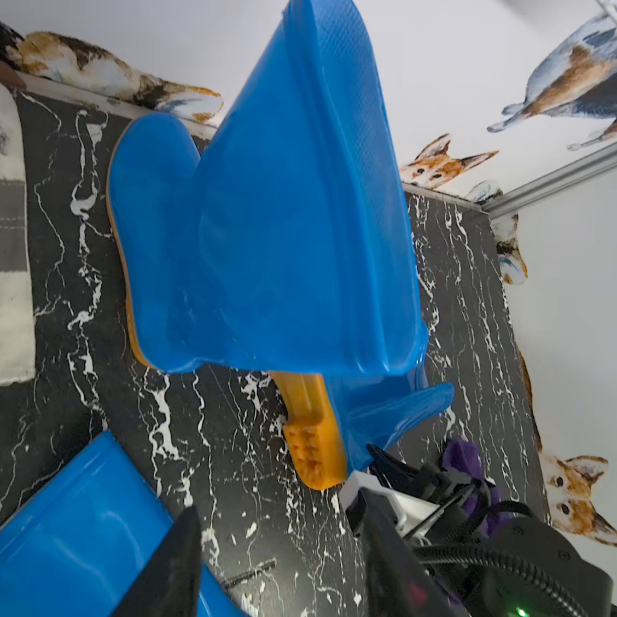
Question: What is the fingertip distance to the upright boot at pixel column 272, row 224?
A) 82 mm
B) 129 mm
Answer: B)

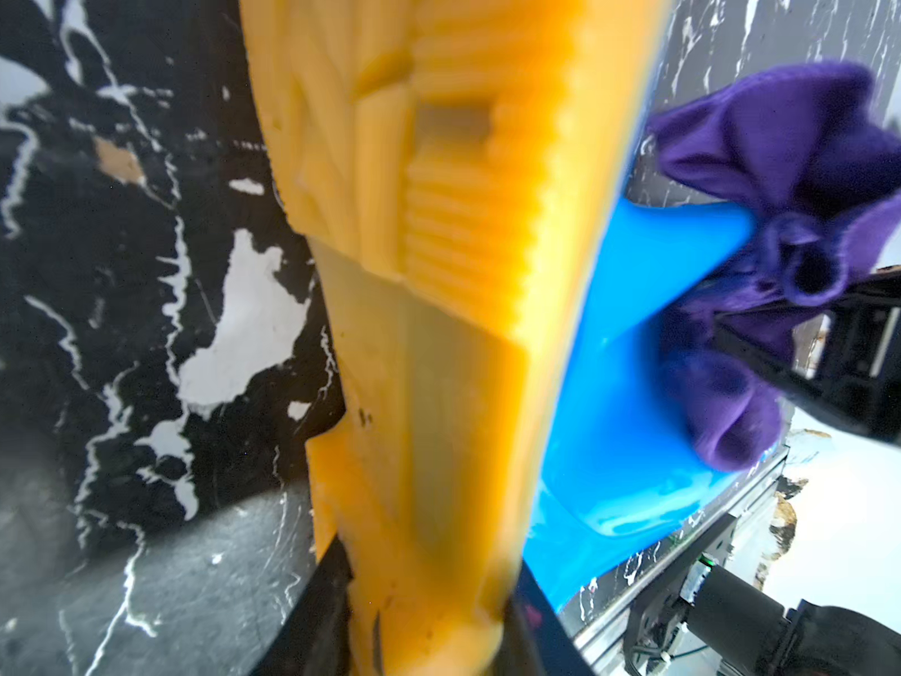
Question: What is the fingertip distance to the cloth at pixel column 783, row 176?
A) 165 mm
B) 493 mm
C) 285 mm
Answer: A)

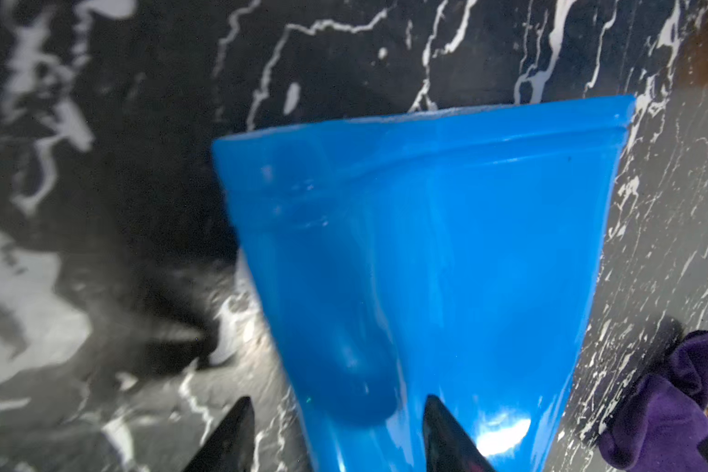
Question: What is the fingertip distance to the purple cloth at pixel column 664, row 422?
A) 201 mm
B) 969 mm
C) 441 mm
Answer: C)

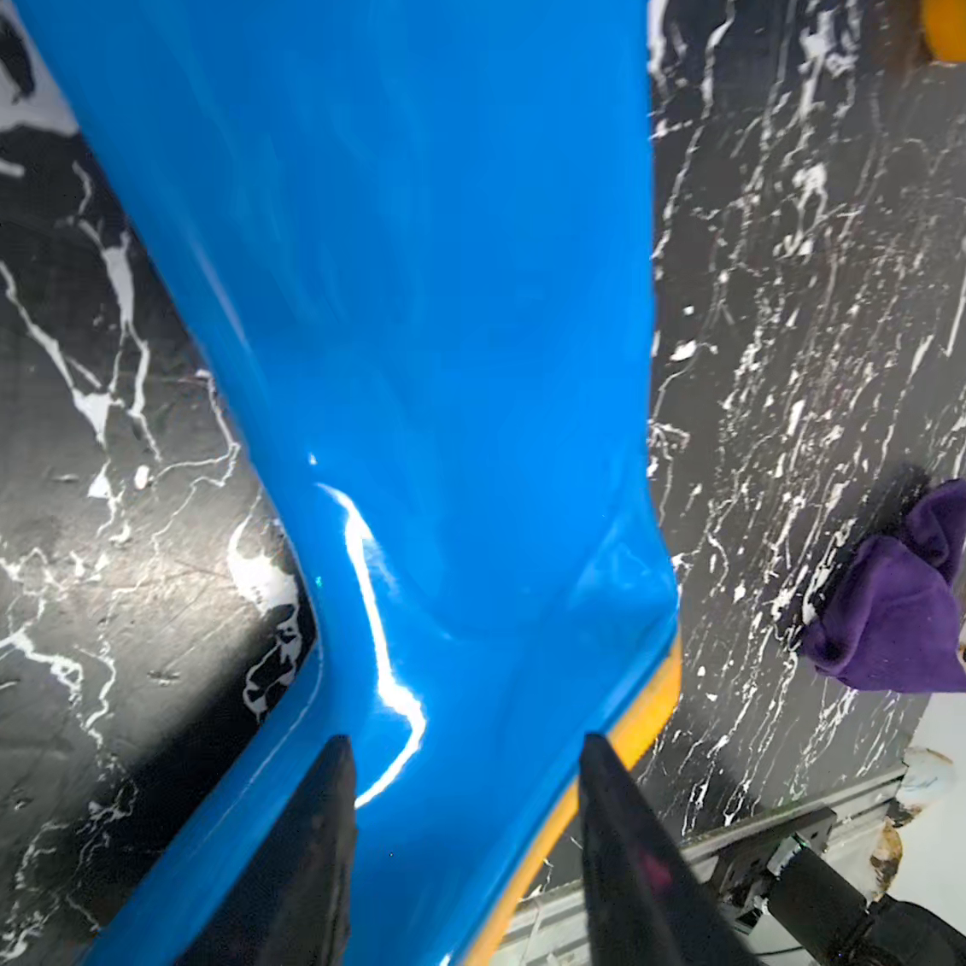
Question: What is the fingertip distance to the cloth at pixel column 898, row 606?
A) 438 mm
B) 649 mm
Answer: A)

